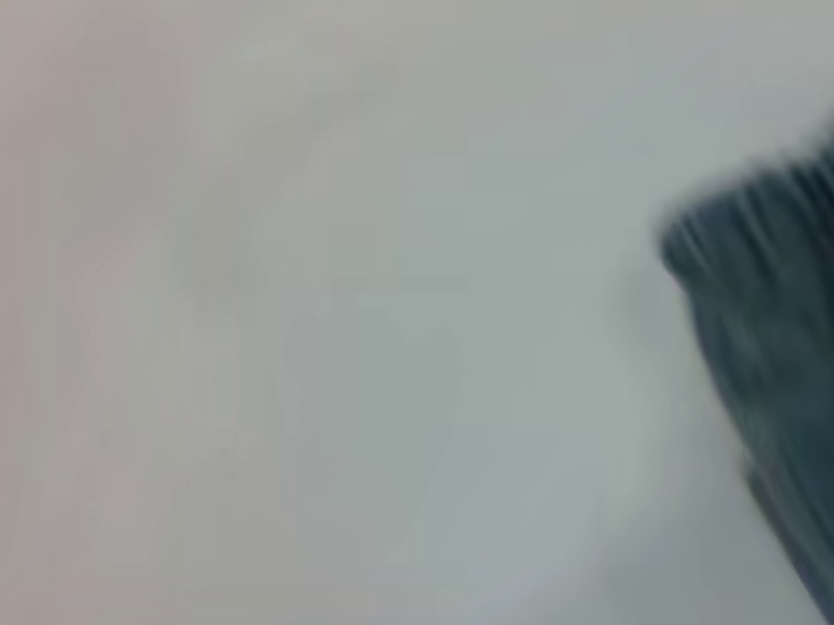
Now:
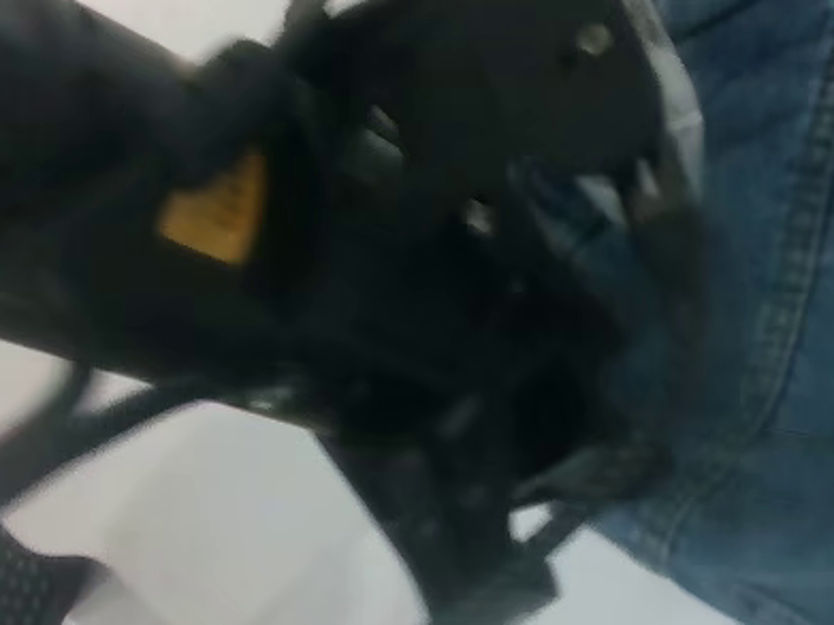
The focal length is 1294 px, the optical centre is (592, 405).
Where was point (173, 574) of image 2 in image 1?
out of view
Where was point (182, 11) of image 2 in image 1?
[330, 196]
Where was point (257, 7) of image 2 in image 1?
[428, 203]
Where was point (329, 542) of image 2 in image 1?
out of view
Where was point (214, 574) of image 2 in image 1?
out of view
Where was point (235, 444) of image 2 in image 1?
out of view
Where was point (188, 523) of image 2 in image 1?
out of view
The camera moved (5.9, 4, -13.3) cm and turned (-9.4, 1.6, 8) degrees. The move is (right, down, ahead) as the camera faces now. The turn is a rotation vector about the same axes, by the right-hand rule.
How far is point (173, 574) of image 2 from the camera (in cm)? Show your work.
In image 1: out of view, so can't triangulate
Estimated depth ≈ 54.1 cm
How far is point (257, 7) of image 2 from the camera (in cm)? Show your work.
In image 1: (428, 203)
Lens distortion: small
With the camera's turn undone = (428, 203) rotated by (9.4, -1.6, -8) degrees = (341, 6)
Shift in x = 341 - 257 = 84 px
Pixels from centre = 341 - 592 = -251 px
Depth = (focal length * move right - pixels from centre * move ahead) / shift = (1294 * 5.9 - (-251) * (-13.3)) / 84 = (7634.6 - 3338.3) / 84 = 4296.3 / 84 = 51.1 cm
